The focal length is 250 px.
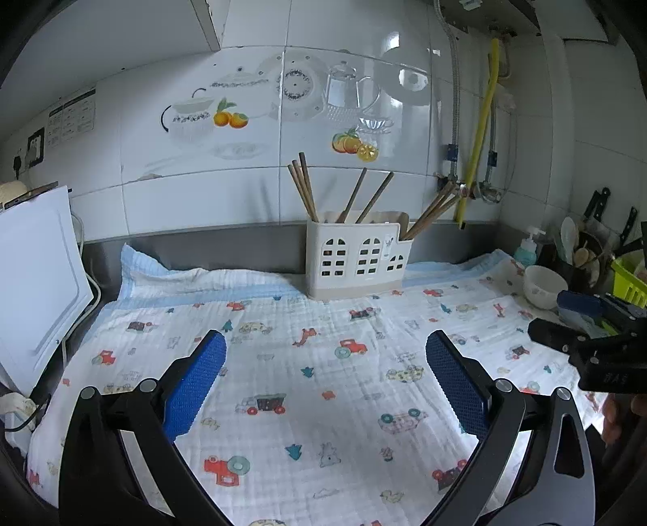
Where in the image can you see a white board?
(36, 283)

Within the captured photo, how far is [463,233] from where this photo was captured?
584 mm

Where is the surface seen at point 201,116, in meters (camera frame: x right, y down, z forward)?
(-0.224, -0.262, 0.354)

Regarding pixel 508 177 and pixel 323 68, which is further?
pixel 508 177

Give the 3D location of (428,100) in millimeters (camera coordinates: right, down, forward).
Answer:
(232, -364, 444)

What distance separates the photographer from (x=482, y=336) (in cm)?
34.3

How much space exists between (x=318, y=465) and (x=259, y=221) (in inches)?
16.36

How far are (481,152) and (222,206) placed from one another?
62.5 centimetres

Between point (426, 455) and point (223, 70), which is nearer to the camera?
point (426, 455)

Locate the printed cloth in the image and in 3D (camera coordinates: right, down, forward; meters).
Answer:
(307, 389), at (-0.021, 0.147, 0.262)

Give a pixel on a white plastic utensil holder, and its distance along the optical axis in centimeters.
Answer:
(358, 259), 41.6 centimeters

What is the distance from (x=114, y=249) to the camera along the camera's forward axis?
15.12 inches

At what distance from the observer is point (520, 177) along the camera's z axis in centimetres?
53.2

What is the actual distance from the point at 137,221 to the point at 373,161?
50.1cm

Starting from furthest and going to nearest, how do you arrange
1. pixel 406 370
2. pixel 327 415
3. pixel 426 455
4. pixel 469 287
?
1. pixel 469 287
2. pixel 406 370
3. pixel 327 415
4. pixel 426 455

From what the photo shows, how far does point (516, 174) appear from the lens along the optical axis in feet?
1.777

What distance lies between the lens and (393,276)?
464mm

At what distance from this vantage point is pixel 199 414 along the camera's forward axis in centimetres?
20.9

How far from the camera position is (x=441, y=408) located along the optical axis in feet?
0.751

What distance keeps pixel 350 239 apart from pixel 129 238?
437 millimetres
